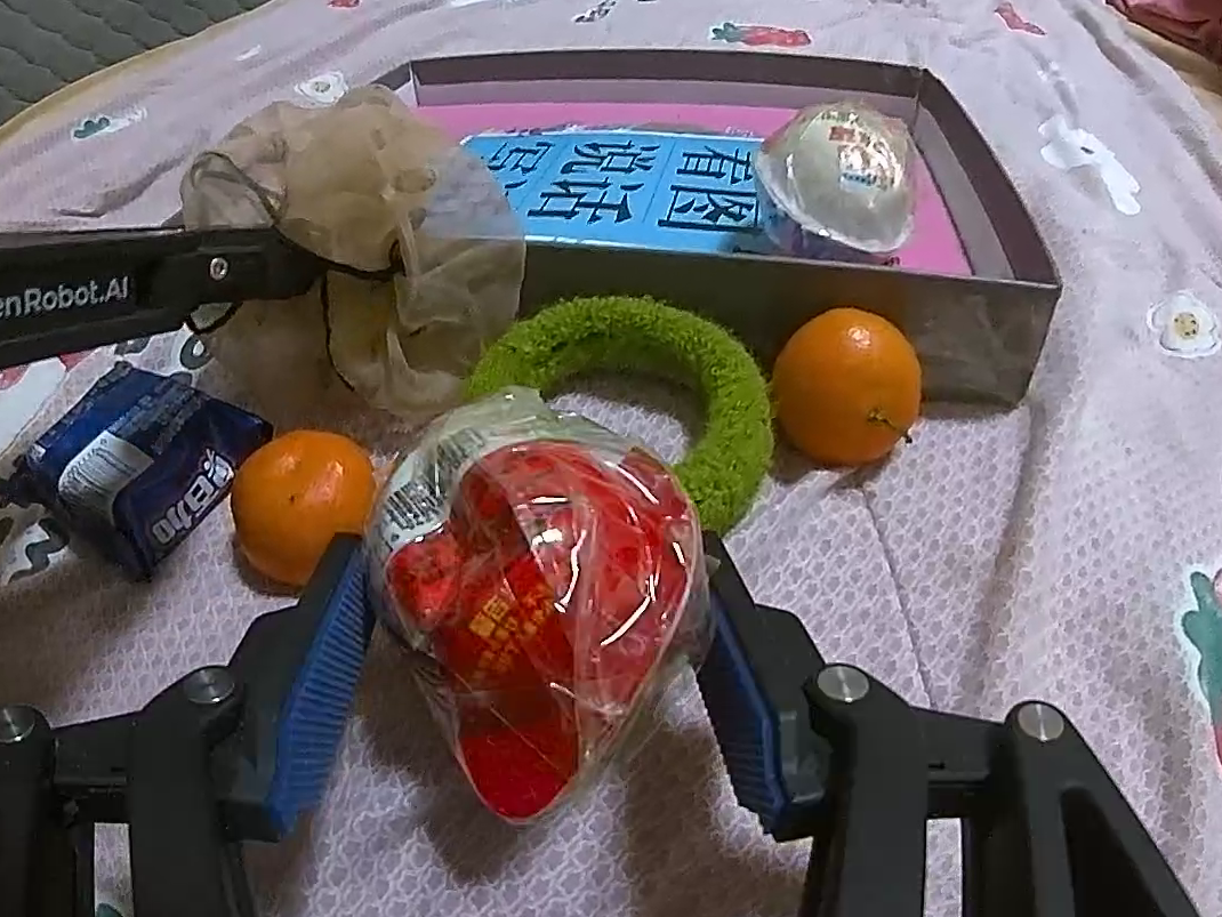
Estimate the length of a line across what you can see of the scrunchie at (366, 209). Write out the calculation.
Physical span ~ 9.7 cm
Edges: (331, 102), (385, 448)
Apparent span = sqrt((385 - 331)**2 + (448 - 102)**2) = 350 px
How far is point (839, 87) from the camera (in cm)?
32.5
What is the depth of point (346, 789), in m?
0.114
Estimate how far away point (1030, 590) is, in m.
0.116
